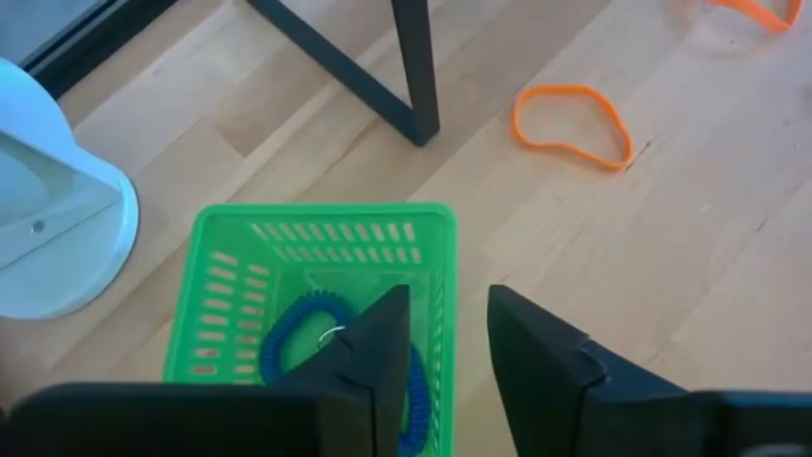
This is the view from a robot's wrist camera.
Which lateral direction should the end effector move to get clear of the blue coil near (x=317, y=302)?
Right.

Is the direct distance between the green basket near (x=272, y=251) and the gripper's fingertips at most 250 millimetres? Write 1 for yes and 0 for no.
1

